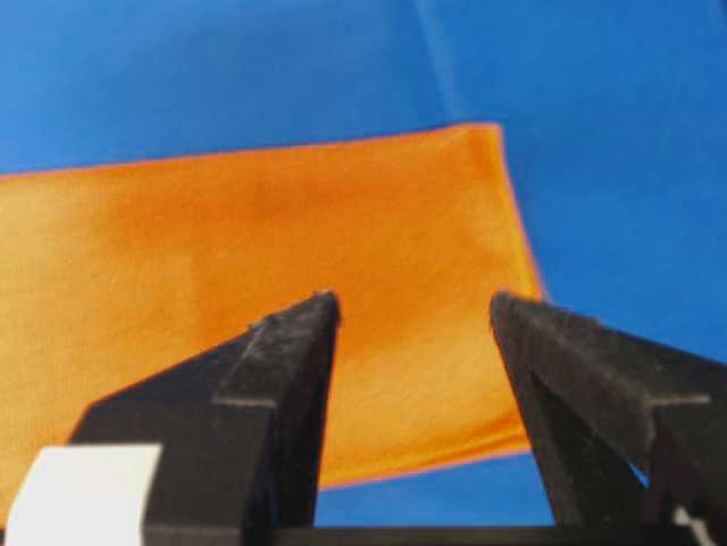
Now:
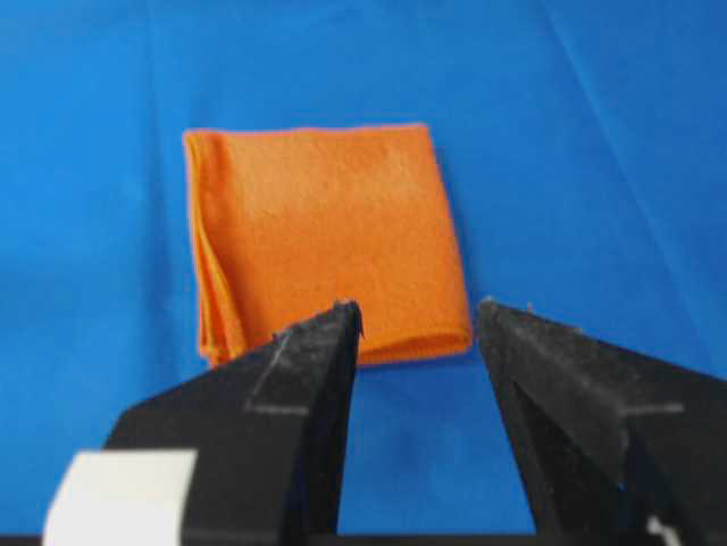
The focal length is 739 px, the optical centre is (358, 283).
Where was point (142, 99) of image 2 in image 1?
out of view
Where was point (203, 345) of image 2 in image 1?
out of view
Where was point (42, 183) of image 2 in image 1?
out of view
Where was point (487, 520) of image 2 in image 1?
out of view
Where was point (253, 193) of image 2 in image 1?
out of view
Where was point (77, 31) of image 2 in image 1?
out of view
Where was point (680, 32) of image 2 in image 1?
[579, 19]
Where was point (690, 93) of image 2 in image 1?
[581, 117]
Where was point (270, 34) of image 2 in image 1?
out of view
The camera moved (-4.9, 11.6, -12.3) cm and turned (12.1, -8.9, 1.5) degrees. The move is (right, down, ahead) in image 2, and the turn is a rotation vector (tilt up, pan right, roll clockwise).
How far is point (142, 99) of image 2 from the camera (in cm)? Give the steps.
In image 1: out of view, so can't triangulate
Depth by eye ≈ 47.8 cm
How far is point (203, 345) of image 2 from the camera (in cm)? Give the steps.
In image 1: out of view, so can't triangulate
Depth by eye ≈ 37.0 cm
